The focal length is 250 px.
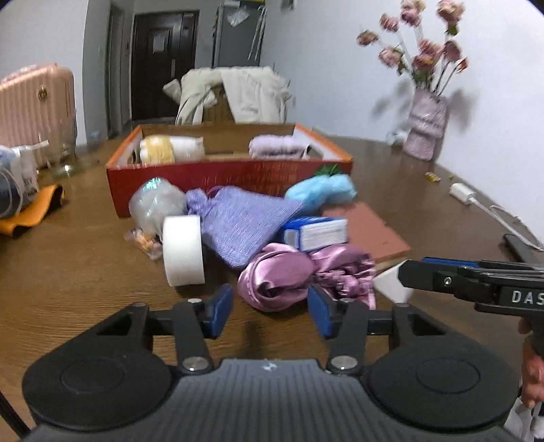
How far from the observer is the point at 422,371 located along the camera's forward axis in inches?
1.93

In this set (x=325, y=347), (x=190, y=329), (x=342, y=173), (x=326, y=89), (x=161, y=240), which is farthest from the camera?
(x=326, y=89)

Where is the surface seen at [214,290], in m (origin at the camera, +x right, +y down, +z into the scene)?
(-0.051, 0.056, 0.219)

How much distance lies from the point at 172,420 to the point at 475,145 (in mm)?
924

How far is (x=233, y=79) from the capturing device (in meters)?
1.05

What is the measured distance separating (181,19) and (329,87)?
3821mm

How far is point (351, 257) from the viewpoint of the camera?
0.21m

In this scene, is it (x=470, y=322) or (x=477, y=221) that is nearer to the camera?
(x=470, y=322)

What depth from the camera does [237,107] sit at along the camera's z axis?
3.599 feet

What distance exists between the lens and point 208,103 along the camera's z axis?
1065mm

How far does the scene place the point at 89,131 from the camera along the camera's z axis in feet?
7.04

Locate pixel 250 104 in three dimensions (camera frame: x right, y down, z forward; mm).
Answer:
(-98, -584, 1105)

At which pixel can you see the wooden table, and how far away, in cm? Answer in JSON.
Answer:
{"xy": [85, 265], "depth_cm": 21.5}

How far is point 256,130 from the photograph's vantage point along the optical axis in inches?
19.58

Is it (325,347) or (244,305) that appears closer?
(325,347)

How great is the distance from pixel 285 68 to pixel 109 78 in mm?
2627

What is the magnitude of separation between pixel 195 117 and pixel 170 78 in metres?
3.76

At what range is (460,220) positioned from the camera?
0.40 meters
